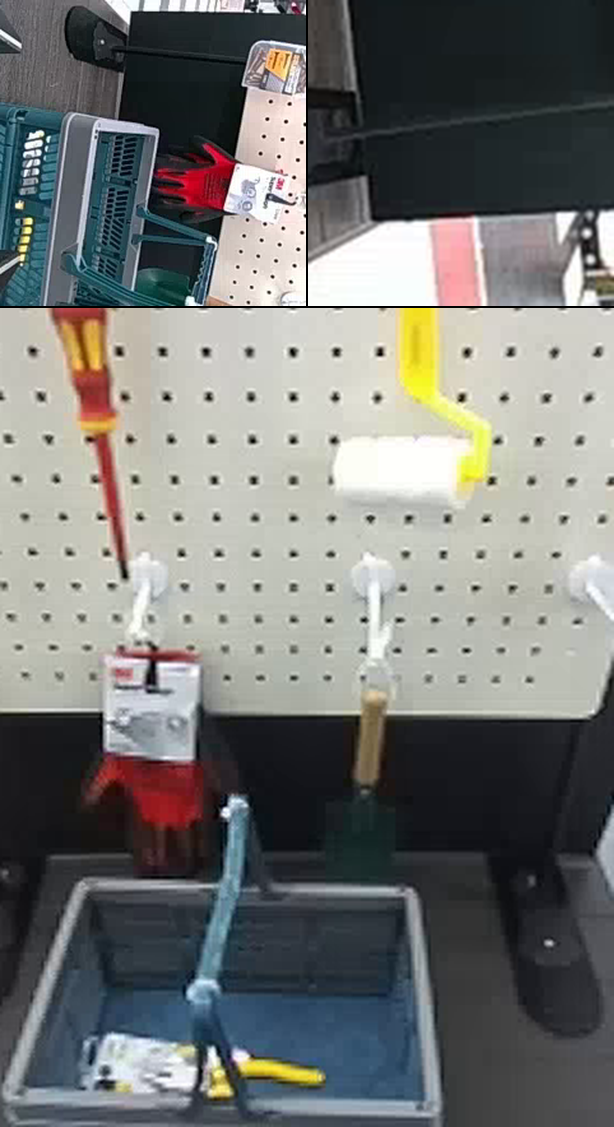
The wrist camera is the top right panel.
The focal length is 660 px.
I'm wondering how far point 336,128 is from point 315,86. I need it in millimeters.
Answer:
Roughly 40mm.
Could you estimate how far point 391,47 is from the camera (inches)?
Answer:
22.7in from the camera.
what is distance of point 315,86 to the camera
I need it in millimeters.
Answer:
Looks like 533mm.
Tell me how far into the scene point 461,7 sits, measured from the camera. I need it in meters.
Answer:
I'd estimate 0.555m.
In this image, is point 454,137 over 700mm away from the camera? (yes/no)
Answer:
no
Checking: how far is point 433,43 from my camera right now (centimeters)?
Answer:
56.4cm, roughly.
